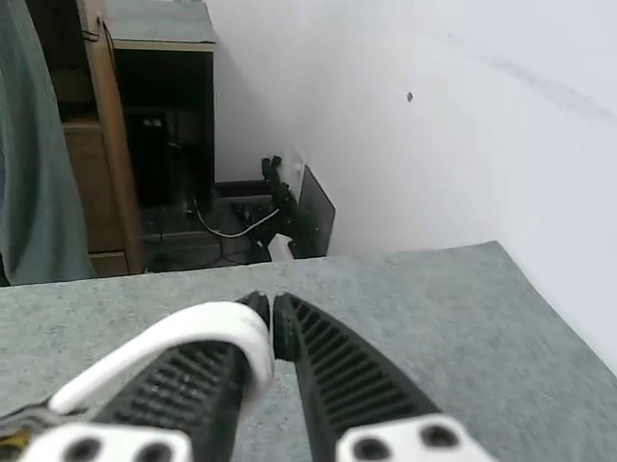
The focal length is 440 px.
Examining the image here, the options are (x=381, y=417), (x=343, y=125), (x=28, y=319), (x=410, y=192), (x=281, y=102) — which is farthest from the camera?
(x=281, y=102)

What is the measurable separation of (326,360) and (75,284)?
456mm

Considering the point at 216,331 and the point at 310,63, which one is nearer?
the point at 216,331

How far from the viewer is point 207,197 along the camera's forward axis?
1.650 meters

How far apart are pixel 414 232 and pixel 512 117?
0.307 m

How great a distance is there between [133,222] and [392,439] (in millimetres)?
1350

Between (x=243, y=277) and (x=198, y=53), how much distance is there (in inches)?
38.06

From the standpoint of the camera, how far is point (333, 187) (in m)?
1.184

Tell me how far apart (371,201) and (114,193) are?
66.8 cm

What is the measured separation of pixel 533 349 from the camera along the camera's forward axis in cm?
47.0

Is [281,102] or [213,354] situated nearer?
[213,354]

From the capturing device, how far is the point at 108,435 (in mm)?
76

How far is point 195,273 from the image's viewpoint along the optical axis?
0.507 m

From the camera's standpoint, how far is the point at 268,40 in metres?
1.368

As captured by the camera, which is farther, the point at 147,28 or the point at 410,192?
the point at 147,28

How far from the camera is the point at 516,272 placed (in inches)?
22.12

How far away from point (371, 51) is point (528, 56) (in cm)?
41.5

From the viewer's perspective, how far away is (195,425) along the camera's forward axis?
8.3cm

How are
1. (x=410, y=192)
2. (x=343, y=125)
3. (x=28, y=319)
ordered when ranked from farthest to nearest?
(x=343, y=125) → (x=410, y=192) → (x=28, y=319)

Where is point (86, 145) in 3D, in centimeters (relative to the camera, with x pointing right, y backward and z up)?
(-51.3, -104.3, 19.0)

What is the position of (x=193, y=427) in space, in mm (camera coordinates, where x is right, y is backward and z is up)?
(-20, -82, -38)

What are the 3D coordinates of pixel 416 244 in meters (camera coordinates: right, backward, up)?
(0.215, -0.816, -0.036)

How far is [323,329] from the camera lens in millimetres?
115
